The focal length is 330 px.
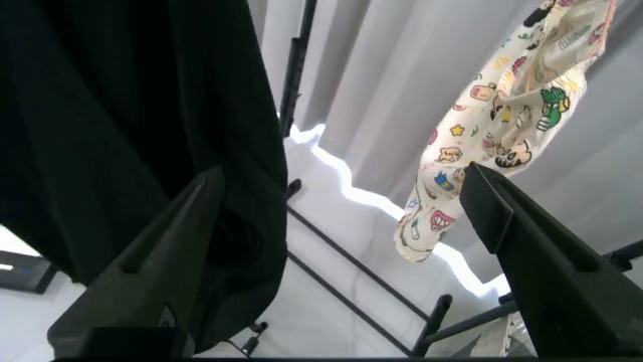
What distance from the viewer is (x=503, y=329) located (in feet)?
2.43

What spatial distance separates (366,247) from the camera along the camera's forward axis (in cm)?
126.8

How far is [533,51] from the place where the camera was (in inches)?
17.28

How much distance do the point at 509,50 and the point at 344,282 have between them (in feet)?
2.99

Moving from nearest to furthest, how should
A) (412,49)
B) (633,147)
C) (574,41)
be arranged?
(574,41)
(633,147)
(412,49)

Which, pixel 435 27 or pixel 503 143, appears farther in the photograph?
pixel 435 27

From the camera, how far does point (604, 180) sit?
0.82 m

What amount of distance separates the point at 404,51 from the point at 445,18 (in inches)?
6.15

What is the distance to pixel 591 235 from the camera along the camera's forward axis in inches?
36.15

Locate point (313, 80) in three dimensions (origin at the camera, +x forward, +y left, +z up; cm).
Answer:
(126.9, 1.0, 38.4)

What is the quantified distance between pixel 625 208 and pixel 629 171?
0.11 meters

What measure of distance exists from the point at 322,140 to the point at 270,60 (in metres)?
0.39

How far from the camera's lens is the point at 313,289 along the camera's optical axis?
44.71 inches

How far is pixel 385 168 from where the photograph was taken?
4.262 ft

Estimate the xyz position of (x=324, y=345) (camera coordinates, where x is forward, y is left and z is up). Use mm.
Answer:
(1047, -24, -536)

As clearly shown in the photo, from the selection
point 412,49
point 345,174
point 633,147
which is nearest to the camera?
point 633,147

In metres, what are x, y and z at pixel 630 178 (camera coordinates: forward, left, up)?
(0.788, -0.776, 0.002)

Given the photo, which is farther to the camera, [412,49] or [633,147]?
[412,49]

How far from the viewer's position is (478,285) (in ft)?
4.07

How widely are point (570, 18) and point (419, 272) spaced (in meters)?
1.01

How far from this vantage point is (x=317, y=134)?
1460mm

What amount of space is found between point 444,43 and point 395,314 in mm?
902
